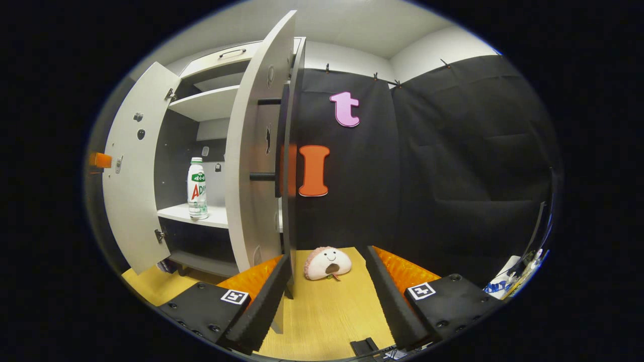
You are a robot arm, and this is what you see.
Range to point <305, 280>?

Roughly 60.7 centimeters.

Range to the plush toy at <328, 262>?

Roughly 62.1 centimeters.

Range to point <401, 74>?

Roughly 143.8 centimeters.

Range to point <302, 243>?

Roughly 94.2 centimeters.

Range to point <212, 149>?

Roughly 68.2 centimeters.

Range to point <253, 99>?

Roughly 14.3 centimeters.

